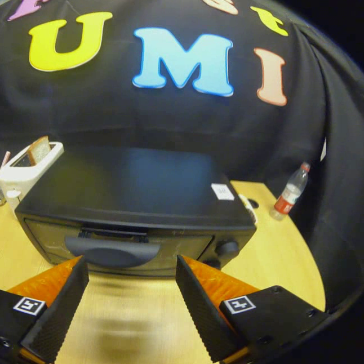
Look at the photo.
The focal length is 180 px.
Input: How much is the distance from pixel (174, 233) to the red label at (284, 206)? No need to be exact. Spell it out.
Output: Forty-six centimetres
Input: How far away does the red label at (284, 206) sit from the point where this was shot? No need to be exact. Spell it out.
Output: Fifty centimetres
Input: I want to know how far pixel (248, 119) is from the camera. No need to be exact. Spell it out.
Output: Sixty-eight centimetres
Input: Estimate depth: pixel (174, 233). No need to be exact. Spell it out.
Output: Nineteen centimetres
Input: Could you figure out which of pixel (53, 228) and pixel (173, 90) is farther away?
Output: Pixel (173, 90)
